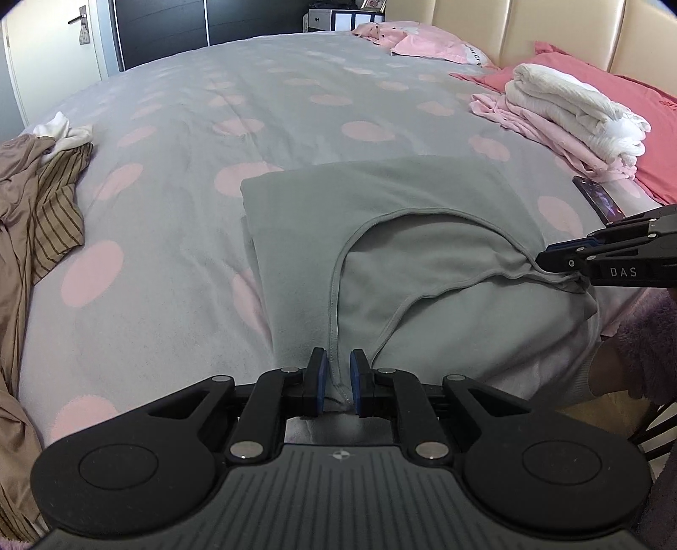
point column 525, row 55 depth from viewpoint - 779 mm.
farther-by the spotted bed @ column 254, row 85 vs point column 182, row 383 - 372 mm.
more distant: point column 84, row 416 or point column 572, row 362 - Point column 572, row 362.
point column 470, row 254-point column 568, row 98 closer to camera - Point column 470, row 254.
point column 579, row 290 camera distance - 205 mm.
Euclidean point column 572, row 362–the spotted bed @ column 254, row 85 - 681 mm.
